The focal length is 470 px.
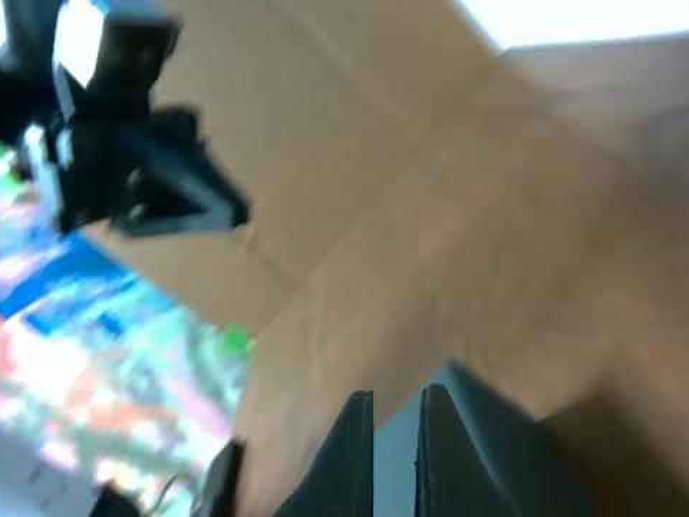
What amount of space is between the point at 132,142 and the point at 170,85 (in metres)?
0.664

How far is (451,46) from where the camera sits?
824 millimetres

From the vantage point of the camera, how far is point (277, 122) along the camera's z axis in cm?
86.5

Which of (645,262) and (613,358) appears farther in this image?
(645,262)

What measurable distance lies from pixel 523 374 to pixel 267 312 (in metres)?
0.736

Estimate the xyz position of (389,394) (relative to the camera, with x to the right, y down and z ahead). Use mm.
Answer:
(46, 135, 463)

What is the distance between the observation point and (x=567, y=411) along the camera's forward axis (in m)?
0.281

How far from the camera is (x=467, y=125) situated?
74.6cm

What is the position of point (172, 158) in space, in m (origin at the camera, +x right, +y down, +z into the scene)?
(-0.093, -0.055, 0.259)

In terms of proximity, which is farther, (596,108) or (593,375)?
(596,108)

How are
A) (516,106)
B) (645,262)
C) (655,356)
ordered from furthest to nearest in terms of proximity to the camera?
(516,106) > (645,262) > (655,356)

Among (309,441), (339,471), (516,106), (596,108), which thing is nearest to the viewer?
(339,471)

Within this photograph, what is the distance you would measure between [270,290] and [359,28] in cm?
53.4

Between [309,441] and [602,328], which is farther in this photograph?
[309,441]

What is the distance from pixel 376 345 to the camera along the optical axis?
55.0cm

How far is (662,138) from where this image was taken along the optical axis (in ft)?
1.155

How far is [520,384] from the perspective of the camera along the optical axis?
0.327 meters

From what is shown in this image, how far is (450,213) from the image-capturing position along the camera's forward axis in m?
0.598

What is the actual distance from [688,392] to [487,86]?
655mm

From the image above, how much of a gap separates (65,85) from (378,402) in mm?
372

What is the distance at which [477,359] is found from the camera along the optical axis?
1.255ft

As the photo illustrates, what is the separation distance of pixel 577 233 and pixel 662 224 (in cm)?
7.1

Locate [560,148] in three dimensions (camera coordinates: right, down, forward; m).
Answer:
(0.223, -0.113, 0.467)
